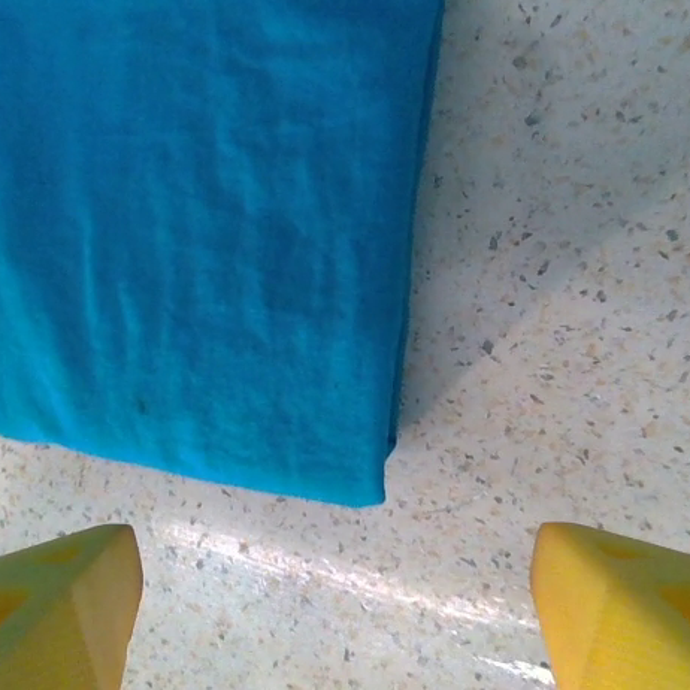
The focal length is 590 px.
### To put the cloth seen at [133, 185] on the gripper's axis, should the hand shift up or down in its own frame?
Move up.

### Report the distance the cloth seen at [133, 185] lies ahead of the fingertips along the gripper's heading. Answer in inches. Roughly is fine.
Around 5 inches forward.

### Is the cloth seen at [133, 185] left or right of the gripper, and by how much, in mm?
It's 62 millimeters left.

